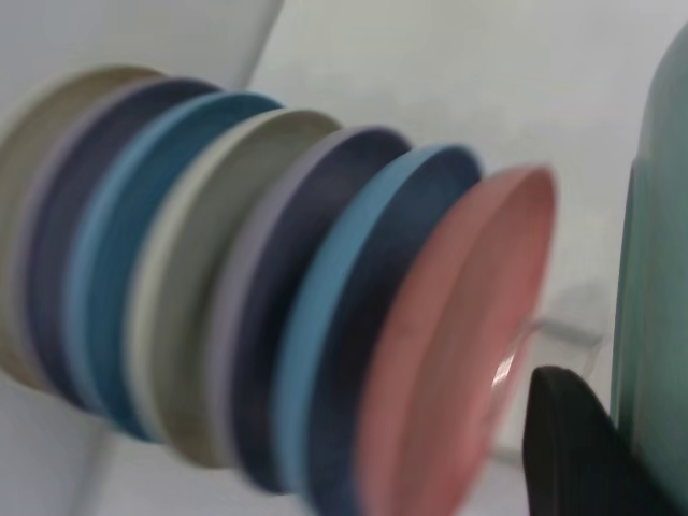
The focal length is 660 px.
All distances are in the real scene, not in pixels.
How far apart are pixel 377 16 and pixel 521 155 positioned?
6.11 inches

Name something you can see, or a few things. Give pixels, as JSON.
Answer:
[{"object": "green plate", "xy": [661, 269]}]

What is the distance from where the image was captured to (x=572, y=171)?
431 mm

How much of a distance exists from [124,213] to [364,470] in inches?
5.44

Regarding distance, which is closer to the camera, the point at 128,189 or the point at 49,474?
the point at 128,189

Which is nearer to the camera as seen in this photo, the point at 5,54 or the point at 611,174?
the point at 5,54

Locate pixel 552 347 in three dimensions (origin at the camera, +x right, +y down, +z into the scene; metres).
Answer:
(0.123, 0.050, 0.406)

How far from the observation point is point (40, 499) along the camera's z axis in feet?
1.512

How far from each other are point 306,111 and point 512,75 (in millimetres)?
198

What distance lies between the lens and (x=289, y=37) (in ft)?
1.668

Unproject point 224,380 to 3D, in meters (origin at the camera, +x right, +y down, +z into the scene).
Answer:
(-0.046, 0.042, 0.240)

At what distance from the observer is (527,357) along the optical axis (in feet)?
1.334

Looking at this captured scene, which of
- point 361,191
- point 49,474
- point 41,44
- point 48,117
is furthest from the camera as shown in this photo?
point 49,474

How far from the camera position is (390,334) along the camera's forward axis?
22.7 cm

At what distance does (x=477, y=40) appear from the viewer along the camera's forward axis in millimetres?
470

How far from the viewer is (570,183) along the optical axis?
42.9cm

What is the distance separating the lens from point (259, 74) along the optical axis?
1.660 feet

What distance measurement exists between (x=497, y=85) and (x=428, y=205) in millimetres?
208
